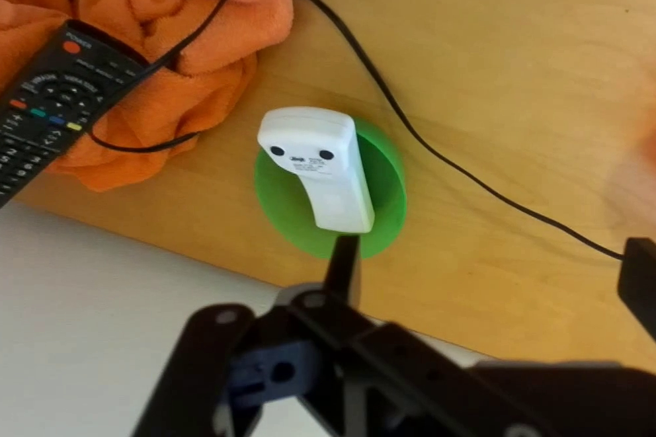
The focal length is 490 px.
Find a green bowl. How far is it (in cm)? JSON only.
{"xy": [284, 200], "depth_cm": 39.0}
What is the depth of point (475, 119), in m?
0.351
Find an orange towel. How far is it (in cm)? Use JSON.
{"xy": [145, 0], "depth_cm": 31.1}
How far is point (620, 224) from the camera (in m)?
0.367
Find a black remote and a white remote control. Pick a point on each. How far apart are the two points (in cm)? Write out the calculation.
Black remote: at (37, 119), depth ≈ 31.3 cm
White remote control: at (307, 134), depth ≈ 29.4 cm
Offset across the image ≈ 17.8 cm
Depth offset = 31.3 − 29.4 = 1.9 cm
Total distance = √(offset across the image² + depth offset²) = √(17.8² + 1.9²) = 17.9 cm
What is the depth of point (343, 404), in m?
0.099
